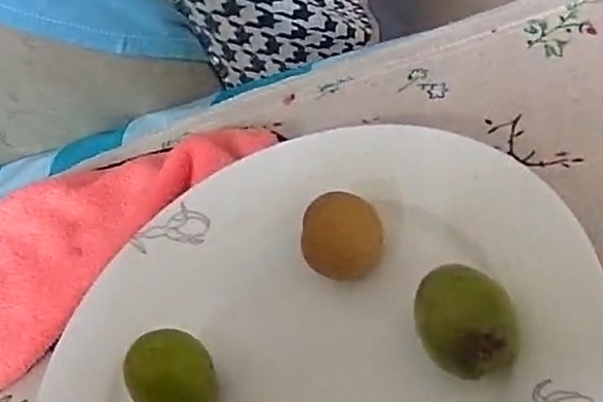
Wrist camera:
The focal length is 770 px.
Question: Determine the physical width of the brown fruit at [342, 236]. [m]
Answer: About 0.027 meters across.

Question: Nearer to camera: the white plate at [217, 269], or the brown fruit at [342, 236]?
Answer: The brown fruit is nearer the lens.

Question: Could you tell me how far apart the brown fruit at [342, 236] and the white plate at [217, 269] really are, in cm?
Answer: About 6.2 centimeters.

